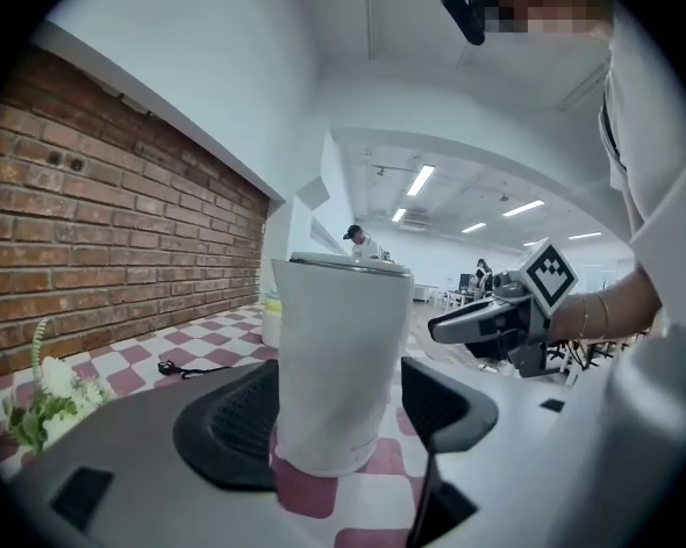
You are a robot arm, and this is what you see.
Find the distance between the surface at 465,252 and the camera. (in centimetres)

472.0 cm.

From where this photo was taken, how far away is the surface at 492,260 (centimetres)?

Somewhere near 456.3 cm.

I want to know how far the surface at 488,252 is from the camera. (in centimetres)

Around 458.8 cm.

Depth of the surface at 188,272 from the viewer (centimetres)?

Approximately 59.5 cm.

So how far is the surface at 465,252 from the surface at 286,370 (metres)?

Estimated: 5.989 m.

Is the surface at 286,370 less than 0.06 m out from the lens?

no

